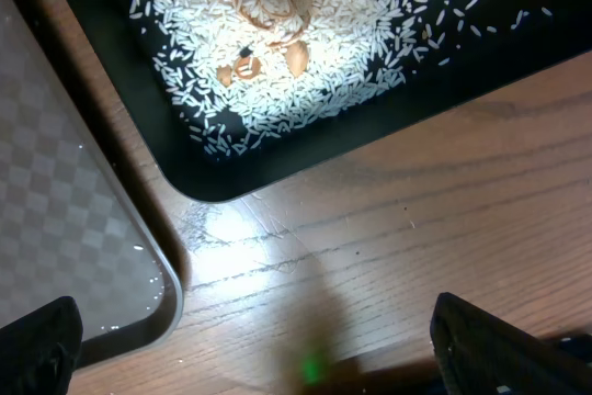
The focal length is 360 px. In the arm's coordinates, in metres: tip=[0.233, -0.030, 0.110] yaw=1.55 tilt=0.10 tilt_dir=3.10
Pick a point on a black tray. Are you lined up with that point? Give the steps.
Black tray: pixel (499, 58)
Going straight down, the gripper lands at: (249, 187)
Offset right in the picture ≈ 0.123 m
Offset up in the picture ≈ 0.072 m
Picture right, in the arm's axes = (cos(yaw), sin(yaw)) = (cos(1.55), sin(1.55)) = (0.021, 1.000)
Picture up, in the arm's axes = (-sin(yaw), cos(yaw)) = (-1.000, 0.021)
Move = offset right * picture right + offset up * picture up = 0.123 * (0.021, 1.000) + 0.072 * (-1.000, 0.021) = (-0.069, 0.125) m
New position = tip + move = (0.233, -0.030) + (-0.069, 0.125) = (0.164, 0.095) m
Distance to move = sqrt((-0.069)^2 + 0.125^2) = 0.143 m
Lined up (within 0.02 m)? 0.143 >= 0.02, so no
